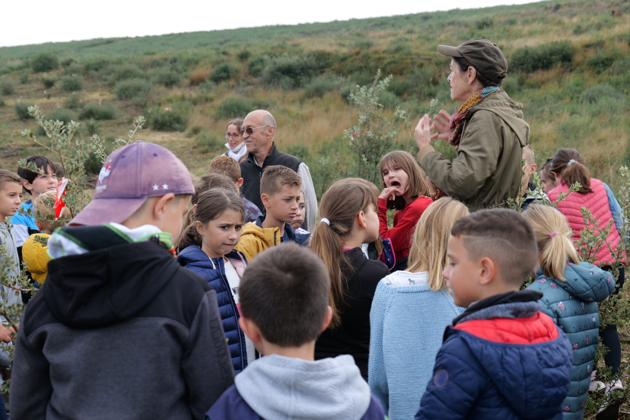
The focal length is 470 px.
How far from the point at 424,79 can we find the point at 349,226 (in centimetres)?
1929

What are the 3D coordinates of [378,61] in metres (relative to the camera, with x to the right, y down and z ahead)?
(3.36, -7.83, 24.48)

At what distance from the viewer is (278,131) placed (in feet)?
54.6

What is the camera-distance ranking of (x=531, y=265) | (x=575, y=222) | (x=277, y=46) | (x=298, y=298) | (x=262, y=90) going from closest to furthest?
(x=298, y=298)
(x=531, y=265)
(x=575, y=222)
(x=262, y=90)
(x=277, y=46)

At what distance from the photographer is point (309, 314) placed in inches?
62.1

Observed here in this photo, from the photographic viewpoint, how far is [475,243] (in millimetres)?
1970

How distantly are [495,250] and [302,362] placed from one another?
3.18ft

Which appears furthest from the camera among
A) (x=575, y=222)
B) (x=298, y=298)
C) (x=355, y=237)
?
(x=575, y=222)

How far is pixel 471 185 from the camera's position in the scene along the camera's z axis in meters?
3.04

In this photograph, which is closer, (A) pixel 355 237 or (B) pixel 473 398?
(B) pixel 473 398

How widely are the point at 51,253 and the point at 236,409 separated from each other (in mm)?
806

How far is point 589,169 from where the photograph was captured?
10.1m

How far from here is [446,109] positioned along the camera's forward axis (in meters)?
16.4

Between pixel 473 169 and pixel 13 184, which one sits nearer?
pixel 473 169

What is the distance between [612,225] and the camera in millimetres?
3980

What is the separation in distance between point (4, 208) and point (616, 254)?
16.4ft

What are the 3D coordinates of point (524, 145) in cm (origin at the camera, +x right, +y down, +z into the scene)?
(142, -44, 317)

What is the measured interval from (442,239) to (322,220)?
0.75m

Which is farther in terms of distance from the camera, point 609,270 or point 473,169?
point 609,270

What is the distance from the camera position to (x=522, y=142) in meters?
3.14

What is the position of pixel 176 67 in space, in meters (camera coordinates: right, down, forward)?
(-8.62, -8.86, 28.97)

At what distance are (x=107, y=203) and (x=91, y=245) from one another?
190 mm

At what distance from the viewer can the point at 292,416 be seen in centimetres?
146
